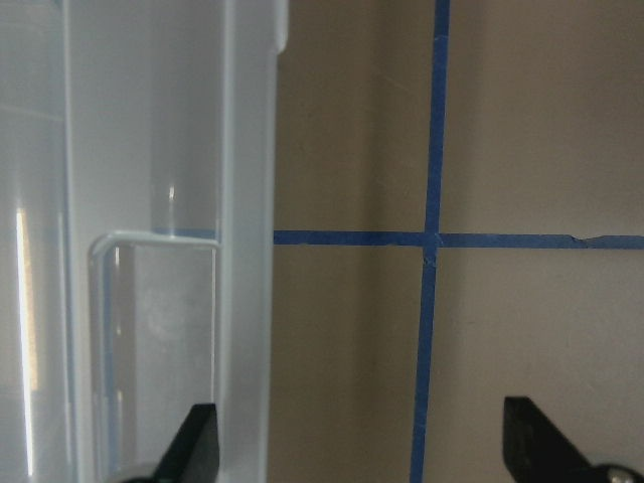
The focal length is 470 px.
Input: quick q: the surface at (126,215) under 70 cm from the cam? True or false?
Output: true
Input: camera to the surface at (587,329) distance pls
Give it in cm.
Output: 34.8
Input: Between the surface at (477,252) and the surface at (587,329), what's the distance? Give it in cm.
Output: 10.5
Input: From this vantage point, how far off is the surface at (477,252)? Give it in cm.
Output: 33.5
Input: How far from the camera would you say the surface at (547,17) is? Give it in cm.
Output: 31.5
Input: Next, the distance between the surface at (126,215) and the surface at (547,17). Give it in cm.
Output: 31.5
